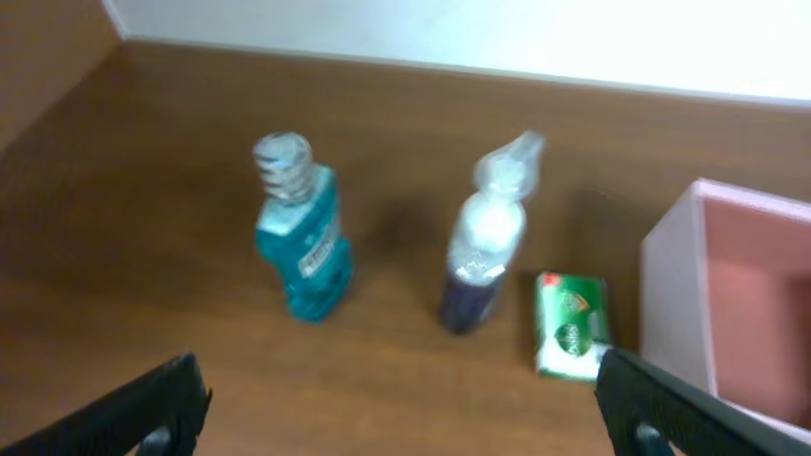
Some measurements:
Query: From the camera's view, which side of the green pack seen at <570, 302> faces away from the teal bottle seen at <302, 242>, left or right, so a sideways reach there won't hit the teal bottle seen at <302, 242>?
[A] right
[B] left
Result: A
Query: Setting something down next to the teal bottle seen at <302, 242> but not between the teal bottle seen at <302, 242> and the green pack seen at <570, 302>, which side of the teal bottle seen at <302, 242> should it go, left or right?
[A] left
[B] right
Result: A
